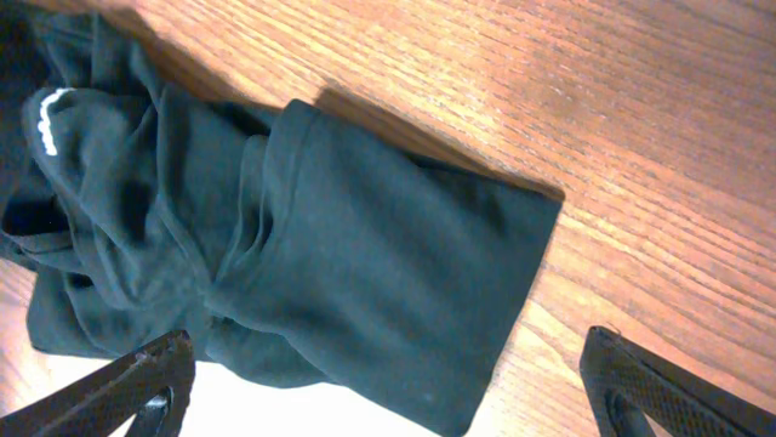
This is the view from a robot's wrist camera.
Sideways distance, fingertips to the garment near (341, 267) (mm)? Answer: left by 27 mm
Report the depth value at the garment near (341, 267). Answer in mm. Answer: 240 mm
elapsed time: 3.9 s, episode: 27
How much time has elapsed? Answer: 3.9 s
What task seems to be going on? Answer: It looks like the gripper is handling the dark fabric, perhaps to fold or pick it up.
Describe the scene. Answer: A dark, bluish-grey piece of fabric lies bunched and wrinkled on a wood-grain surface. A small white mark shows on it at the upper left, and there is a bright white area at the bottom. Two dark gripper fingertips come in from the lower left and lower right corners.
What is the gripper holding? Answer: The gripper doesn't appear to be holding anything; its fingers are open.
